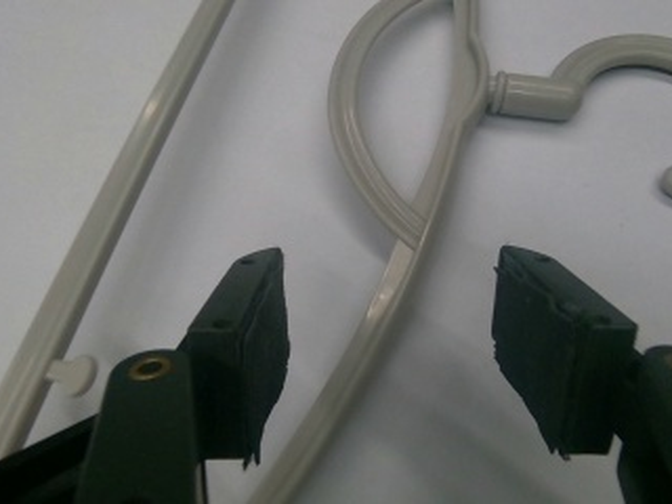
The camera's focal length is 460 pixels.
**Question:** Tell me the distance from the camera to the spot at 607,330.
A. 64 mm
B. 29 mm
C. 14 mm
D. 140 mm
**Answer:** A.

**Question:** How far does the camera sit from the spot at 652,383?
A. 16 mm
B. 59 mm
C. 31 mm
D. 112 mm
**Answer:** B.

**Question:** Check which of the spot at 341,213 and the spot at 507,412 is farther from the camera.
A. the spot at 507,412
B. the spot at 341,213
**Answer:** B.

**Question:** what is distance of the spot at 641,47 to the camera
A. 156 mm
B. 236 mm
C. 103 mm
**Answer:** A.

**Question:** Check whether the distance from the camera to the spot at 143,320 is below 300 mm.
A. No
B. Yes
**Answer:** B.

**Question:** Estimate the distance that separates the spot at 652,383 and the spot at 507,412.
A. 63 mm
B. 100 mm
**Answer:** A.

